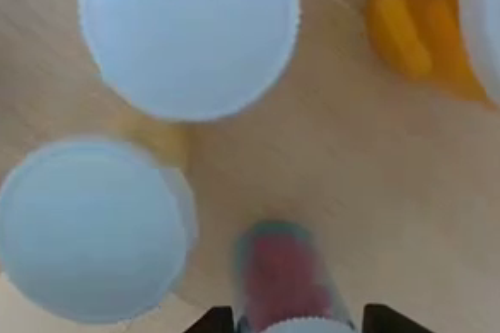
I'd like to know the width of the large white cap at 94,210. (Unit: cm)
roughly 2.6 cm
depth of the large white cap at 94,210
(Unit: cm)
roughly 7.3 cm
